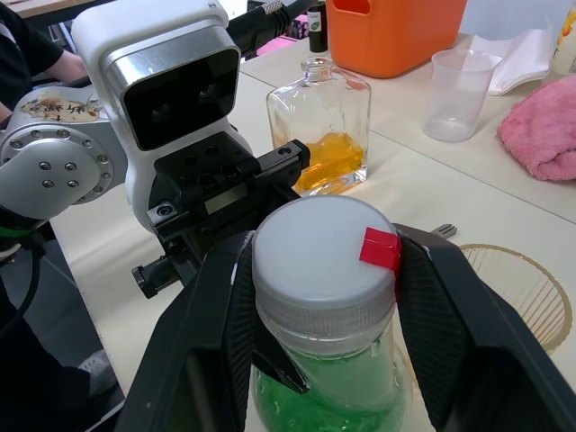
The point at (x=251, y=172) lies at roughly 14.2 cm from the camera.
Of the frosted cup at (x=458, y=90) and the white cap at (x=319, y=247), the shallower in depth is the white cap.
From the camera's viewpoint, the farther of the point at (x=101, y=89) and the point at (x=486, y=166) is the point at (x=486, y=166).
The estimated depth of the square bottle at (x=319, y=135) from the camera is 34.8 cm.
The estimated depth of the point at (x=325, y=149) from the camera is 36.0 cm.
The point at (x=332, y=160) sits 37.1 cm from the camera.
The depth at the point at (x=180, y=55) is 10.3 cm.
